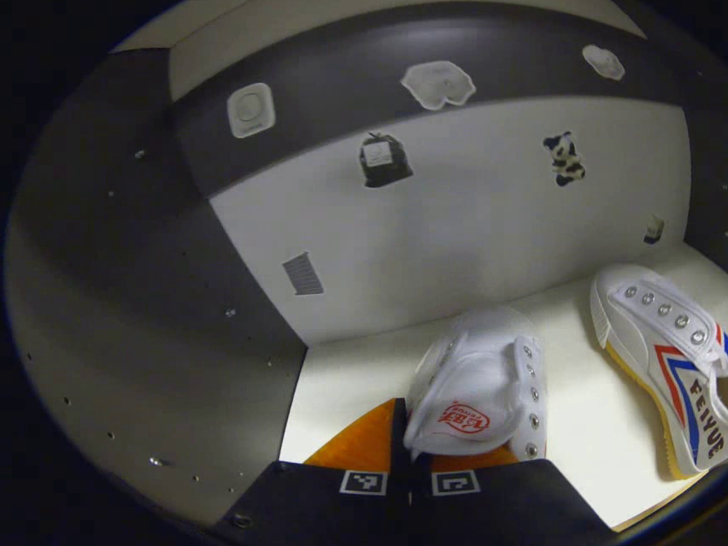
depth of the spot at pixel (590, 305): 17.9 cm
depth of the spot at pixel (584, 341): 15.6 cm
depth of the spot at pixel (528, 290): 21.1 cm
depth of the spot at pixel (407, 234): 19.2 cm
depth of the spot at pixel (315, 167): 17.1 cm
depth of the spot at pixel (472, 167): 15.6 cm
